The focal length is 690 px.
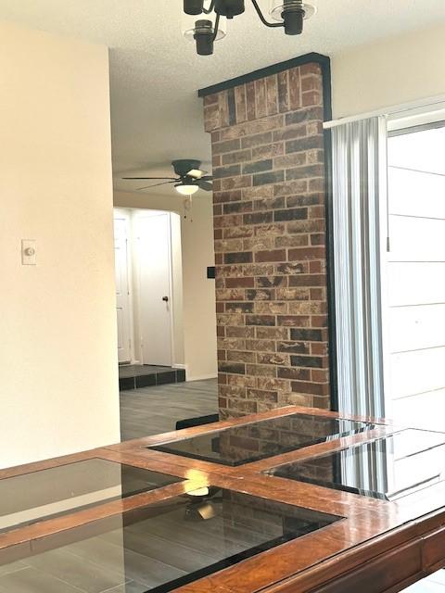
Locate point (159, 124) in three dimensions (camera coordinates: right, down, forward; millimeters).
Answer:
(-513, -1410, 5617)

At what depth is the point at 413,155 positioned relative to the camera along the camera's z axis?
433 centimetres

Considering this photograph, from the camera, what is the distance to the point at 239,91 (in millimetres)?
4445

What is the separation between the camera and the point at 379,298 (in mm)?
3922

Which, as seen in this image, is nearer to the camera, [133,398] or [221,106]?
[221,106]

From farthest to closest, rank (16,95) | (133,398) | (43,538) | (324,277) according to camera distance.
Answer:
(133,398)
(324,277)
(16,95)
(43,538)

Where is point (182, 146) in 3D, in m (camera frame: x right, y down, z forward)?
(-0.39, -1.45, 6.61)

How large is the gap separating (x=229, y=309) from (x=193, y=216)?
5.11 m

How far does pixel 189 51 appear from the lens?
3.84m

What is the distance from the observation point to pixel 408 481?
1.49 meters

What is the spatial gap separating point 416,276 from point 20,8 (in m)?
2.79

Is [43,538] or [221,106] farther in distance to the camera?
[221,106]

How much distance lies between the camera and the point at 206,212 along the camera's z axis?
31.7ft

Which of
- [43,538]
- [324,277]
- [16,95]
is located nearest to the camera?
[43,538]

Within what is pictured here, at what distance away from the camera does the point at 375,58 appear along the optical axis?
3889mm

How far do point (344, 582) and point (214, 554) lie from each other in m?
0.21

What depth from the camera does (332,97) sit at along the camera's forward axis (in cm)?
410

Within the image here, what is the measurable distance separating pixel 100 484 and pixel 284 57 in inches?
125

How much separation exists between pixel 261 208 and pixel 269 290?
526 mm

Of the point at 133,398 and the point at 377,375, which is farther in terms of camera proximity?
the point at 133,398

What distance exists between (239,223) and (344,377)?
3.99ft

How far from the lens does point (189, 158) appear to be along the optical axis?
7.29 metres

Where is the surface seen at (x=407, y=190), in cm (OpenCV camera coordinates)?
(117, -67, 432)
